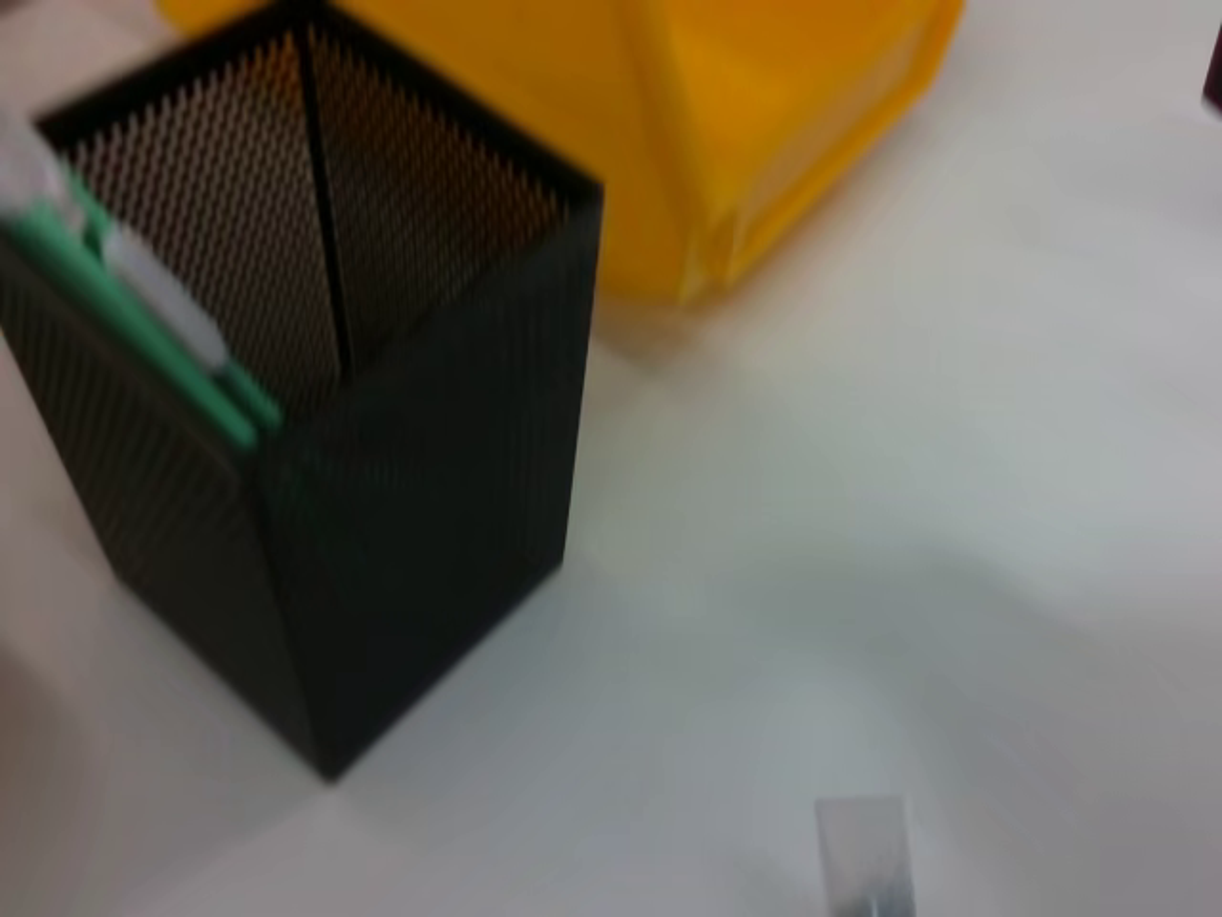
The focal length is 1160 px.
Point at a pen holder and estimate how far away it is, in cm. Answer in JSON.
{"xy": [365, 480], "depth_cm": 17.2}
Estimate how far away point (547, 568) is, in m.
0.261
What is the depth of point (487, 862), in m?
0.228
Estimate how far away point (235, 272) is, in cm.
23.1
